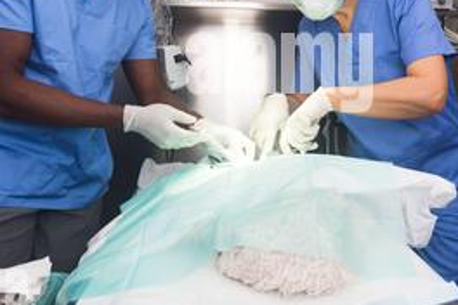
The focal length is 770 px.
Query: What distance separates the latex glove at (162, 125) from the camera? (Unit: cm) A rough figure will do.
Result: Close to 168 centimetres.
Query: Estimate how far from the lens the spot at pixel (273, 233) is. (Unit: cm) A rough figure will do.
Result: Approximately 122 centimetres.
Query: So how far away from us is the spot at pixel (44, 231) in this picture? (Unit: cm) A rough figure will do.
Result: It's 171 centimetres away.
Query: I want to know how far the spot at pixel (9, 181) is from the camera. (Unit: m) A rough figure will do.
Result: It's roughly 1.63 metres from the lens.
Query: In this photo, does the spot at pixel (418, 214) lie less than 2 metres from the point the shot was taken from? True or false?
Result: true
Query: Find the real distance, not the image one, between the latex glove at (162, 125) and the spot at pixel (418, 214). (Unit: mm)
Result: 623 millimetres
